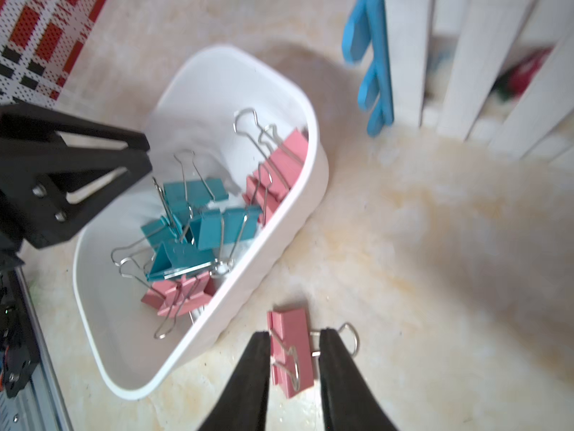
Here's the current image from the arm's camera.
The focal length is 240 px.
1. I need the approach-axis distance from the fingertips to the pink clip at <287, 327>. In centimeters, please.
5.8
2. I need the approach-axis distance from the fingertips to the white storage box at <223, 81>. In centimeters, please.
18.3
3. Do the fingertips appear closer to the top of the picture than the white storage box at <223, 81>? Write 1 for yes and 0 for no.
0
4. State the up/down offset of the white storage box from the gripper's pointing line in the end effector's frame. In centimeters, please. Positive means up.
+8.9
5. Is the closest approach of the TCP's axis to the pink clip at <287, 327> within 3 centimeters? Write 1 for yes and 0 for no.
0
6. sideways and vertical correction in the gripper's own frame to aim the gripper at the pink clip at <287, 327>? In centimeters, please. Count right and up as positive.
-0.3, -5.8
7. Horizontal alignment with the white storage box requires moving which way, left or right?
left
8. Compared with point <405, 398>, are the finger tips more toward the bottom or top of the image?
top
